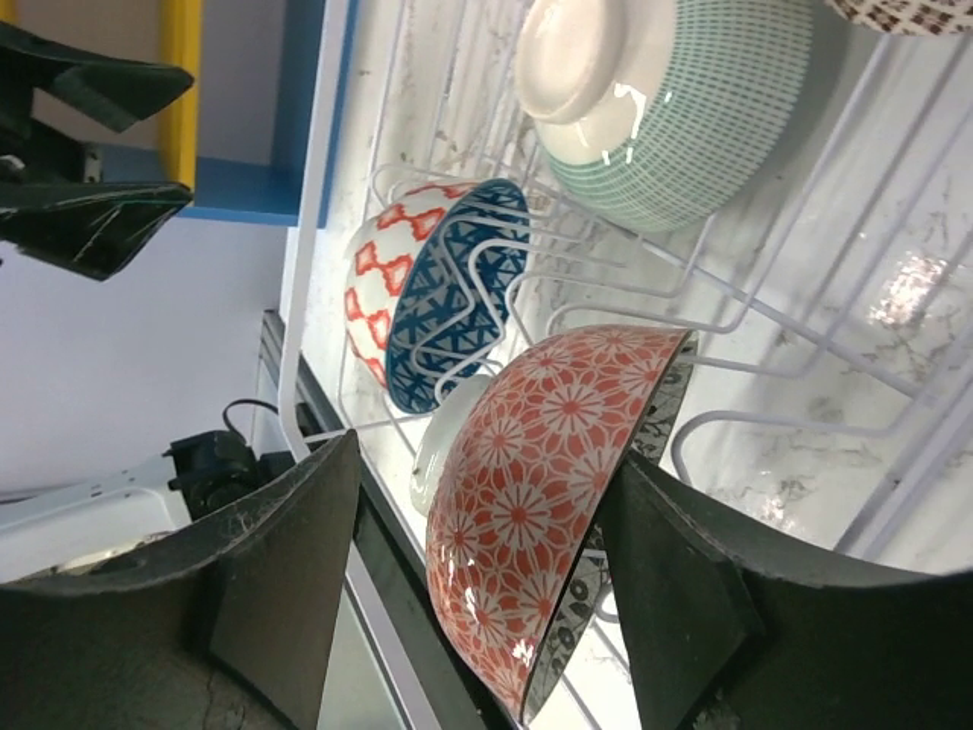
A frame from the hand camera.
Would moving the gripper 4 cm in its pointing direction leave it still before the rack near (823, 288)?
Yep.
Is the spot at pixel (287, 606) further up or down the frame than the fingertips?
In the frame, the spot at pixel (287, 606) appears further down.
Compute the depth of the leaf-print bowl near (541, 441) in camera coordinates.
14 cm or so.
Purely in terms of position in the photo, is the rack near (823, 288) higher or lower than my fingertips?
The rack near (823, 288) is higher in the photo.
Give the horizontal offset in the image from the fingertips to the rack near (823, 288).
Just about 12 cm to the right.
